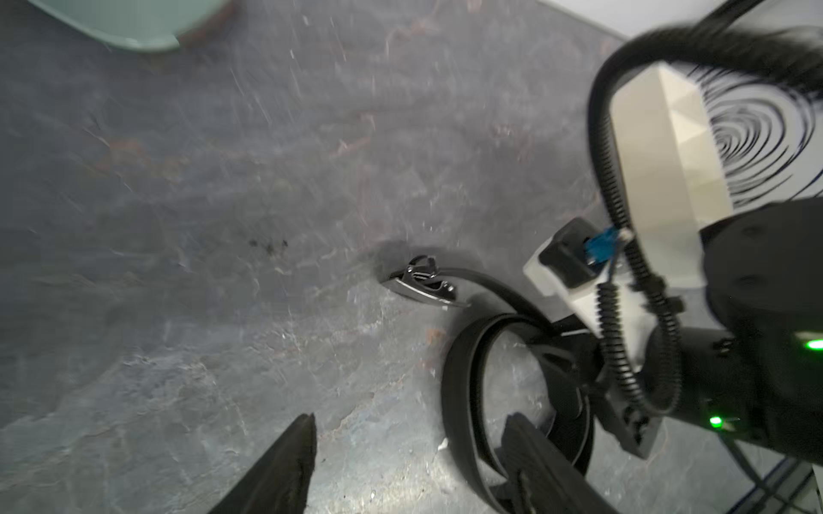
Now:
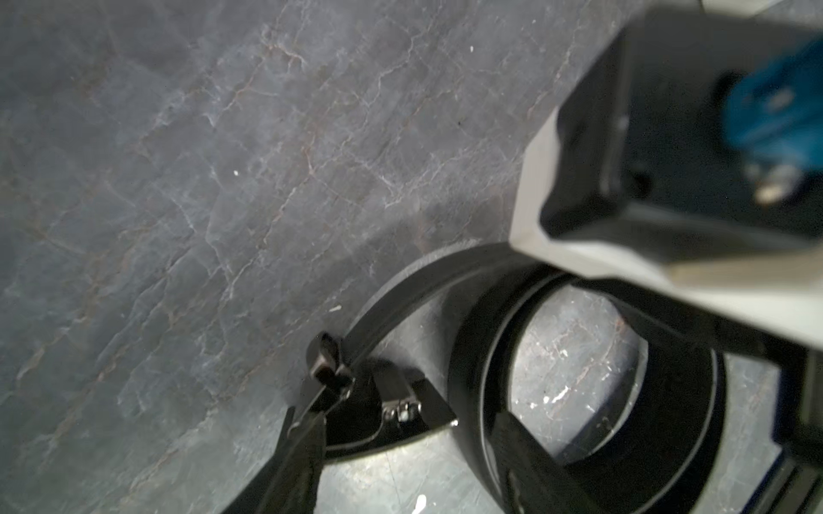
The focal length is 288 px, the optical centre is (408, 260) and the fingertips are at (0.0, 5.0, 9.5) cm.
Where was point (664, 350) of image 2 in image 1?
[565, 415]
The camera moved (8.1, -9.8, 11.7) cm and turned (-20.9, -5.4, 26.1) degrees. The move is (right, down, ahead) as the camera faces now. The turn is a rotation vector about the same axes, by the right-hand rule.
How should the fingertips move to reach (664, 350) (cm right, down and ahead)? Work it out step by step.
Match in image 1: (565, 415)
Lens distortion: small
With the camera's turn undone = (565, 415) rotated by (20.9, 5.4, -26.1) degrees = (617, 220)
Disparity in y = 220 - 350 = -130 px
Pixels from centre = 220 - 260 = -40 px
Depth = (focal length · move down - pixels from centre · move ahead) / disparity = (288 · (-9.8) - (-40) · 11.7) / (-130) = (-2822.4 - (-468)) / (-130) = -2354.4 / (-130) = 18.1 cm
Right of the camera ≈ 16.1 cm
Down from the camera ≈ 5.3 cm
From the fingertips = (right, down, depth) - fingertips = (16.1, 5.3, 18.1) - (0.0, 5.0, 9.5) = (16.1, 0.3, 8.6) cm
Between the fingers? no
